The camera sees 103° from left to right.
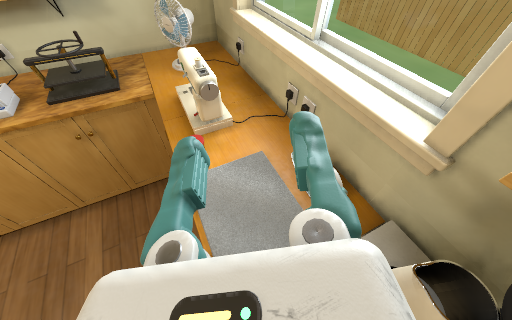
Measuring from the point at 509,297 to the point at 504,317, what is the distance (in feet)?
0.111

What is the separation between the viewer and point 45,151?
119.7cm

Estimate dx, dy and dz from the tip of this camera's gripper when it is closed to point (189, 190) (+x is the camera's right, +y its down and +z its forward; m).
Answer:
(-0.025, 0.025, -0.029)

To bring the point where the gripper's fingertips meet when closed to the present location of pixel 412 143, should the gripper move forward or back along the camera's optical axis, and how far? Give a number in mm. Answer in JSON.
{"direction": "forward", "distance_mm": 405}

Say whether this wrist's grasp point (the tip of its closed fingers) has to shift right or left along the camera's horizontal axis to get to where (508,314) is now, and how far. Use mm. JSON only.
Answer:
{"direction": "right", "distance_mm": 422}

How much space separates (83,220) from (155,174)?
0.640m

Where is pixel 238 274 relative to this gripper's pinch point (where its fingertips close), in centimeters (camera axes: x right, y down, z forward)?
(0.1, 3.6, -7.7)

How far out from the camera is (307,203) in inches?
30.04

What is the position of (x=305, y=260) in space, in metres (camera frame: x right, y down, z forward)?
(0.011, 0.022, 0.044)

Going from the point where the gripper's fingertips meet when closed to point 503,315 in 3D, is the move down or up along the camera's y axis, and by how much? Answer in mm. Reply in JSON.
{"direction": "down", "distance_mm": 274}

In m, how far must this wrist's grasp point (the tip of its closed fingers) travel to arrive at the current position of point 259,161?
0.752

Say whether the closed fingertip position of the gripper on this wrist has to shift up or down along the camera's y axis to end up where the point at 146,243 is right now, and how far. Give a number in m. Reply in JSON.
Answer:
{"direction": "down", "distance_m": 0.043}

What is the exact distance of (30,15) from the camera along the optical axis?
1.198 metres

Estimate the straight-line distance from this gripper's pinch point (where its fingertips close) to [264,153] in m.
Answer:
0.799

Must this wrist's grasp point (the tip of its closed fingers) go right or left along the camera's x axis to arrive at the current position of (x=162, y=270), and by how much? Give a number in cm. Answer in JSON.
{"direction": "left", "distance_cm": 1.8}

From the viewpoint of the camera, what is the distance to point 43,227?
1580mm

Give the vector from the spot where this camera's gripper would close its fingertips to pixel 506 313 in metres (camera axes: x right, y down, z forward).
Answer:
(0.424, 0.268, 0.222)

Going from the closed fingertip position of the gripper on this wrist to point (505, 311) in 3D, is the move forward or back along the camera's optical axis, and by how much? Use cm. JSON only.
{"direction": "forward", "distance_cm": 22.5}

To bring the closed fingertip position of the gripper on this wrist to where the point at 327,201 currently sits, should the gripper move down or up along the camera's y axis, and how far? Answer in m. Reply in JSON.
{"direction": "down", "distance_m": 0.026}

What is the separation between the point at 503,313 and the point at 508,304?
1.8cm
